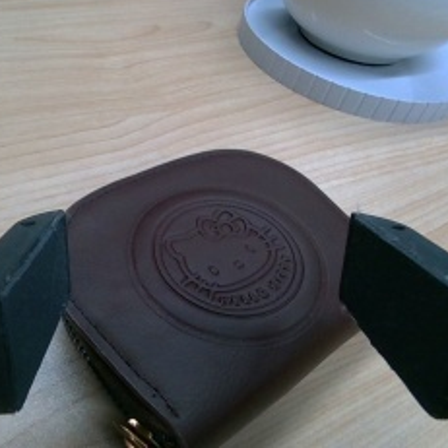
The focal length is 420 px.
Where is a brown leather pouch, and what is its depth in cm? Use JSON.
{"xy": [206, 317], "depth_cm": 12.1}
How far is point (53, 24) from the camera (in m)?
0.28
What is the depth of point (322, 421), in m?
0.13
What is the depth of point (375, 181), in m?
0.22
